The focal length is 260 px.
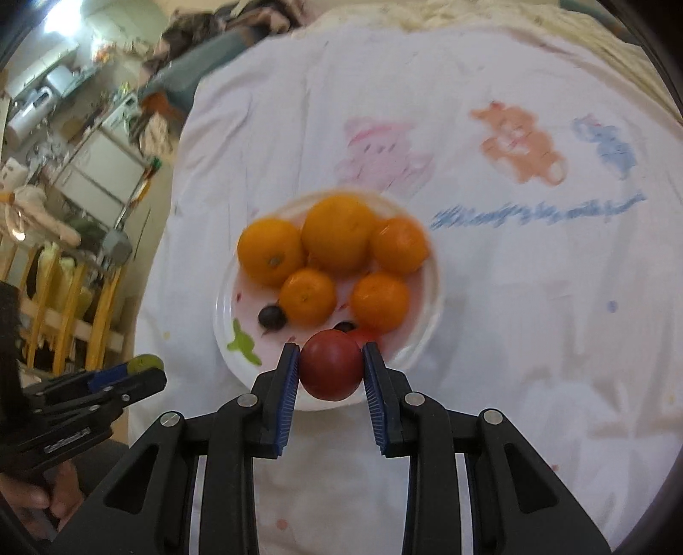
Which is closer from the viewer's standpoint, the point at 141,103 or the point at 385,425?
the point at 385,425

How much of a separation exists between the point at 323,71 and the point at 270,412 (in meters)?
0.48

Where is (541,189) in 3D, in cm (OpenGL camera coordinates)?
(19.9, 8.9, -17.8)

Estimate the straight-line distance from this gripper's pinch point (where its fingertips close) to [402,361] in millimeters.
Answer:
58

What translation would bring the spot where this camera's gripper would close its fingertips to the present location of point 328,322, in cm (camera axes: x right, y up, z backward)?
(-0.4, 0.5, -8.5)

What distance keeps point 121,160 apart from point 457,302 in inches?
110.88

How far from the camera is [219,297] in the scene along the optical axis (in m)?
0.23

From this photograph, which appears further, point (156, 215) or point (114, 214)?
point (114, 214)

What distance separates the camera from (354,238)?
192mm

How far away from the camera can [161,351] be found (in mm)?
238

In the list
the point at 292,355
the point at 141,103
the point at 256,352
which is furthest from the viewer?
the point at 141,103

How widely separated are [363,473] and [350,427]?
0.04 metres

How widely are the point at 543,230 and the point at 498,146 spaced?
0.11m

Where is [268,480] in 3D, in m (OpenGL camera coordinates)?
(-0.050, -0.157, -0.164)

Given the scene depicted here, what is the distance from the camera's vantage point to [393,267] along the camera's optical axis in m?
0.18

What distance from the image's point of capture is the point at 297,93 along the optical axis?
1.222 feet

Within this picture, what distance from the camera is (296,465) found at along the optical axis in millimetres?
167

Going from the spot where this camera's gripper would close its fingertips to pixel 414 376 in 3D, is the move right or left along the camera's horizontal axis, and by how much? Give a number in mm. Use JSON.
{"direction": "right", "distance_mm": 56}

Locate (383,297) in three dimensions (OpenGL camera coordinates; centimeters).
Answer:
(3.4, -0.9, -17.3)

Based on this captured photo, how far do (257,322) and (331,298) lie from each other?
7.8 centimetres

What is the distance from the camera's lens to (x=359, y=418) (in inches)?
6.70

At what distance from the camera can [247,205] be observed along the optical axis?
29.0 cm

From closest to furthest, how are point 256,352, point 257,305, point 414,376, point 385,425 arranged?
point 385,425 → point 414,376 → point 256,352 → point 257,305

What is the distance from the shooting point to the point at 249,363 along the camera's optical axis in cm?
20.1

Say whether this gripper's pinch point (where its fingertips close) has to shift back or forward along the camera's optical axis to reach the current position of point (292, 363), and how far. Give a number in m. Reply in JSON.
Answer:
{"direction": "back", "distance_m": 0.026}

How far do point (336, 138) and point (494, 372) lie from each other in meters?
0.30

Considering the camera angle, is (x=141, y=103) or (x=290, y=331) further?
(x=141, y=103)
